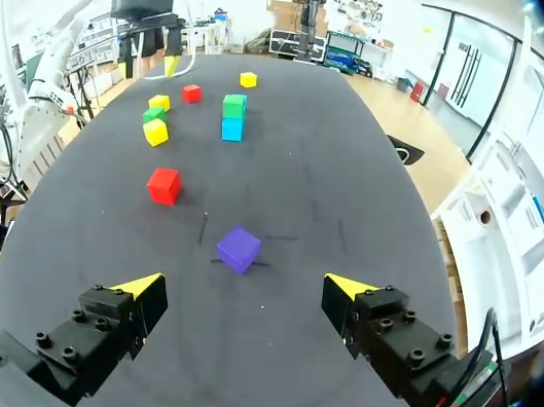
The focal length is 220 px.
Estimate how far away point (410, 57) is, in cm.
280.1
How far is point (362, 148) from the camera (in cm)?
34.9
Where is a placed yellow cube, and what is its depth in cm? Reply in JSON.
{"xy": [159, 101], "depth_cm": 37.0}
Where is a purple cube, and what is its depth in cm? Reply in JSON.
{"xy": [240, 247], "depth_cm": 18.9}
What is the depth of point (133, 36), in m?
0.255
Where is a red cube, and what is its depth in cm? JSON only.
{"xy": [165, 185], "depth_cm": 23.0}
